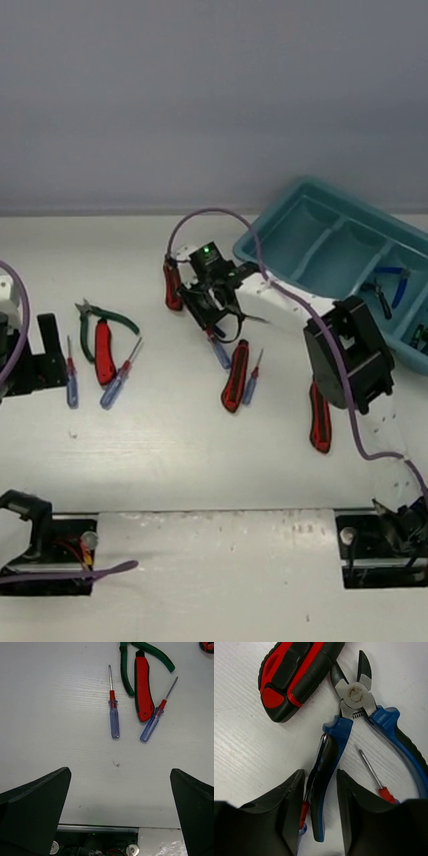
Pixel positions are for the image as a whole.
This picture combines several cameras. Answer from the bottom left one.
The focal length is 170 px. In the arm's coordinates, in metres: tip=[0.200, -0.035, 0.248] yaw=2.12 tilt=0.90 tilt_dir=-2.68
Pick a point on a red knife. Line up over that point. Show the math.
Red knife: at (141, 686)
Where the gripper would land: (112, 760)
Error right in the image ≈ 0.061 m
Error up in the image ≈ 0.156 m
Image right, in the arm's axes = (cos(yaw), sin(yaw)) = (cos(2.12), sin(2.12)) = (-0.522, 0.853)
Image up, in the arm's axes = (-sin(yaw), cos(yaw)) = (-0.853, -0.522)
Move = error right * image right + error up * image up = 0.061 * (-0.522, 0.853) + 0.156 * (-0.853, -0.522) = (-0.165, -0.029) m
New position = tip + move = (0.200, -0.035) + (-0.165, -0.029) = (0.035, -0.064) m
Length of the move = sqrt((-0.165)^2 + (-0.029)^2) = 0.168 m
Lined up to begin with (within 0.02 m)? 0.168 >= 0.02, so no
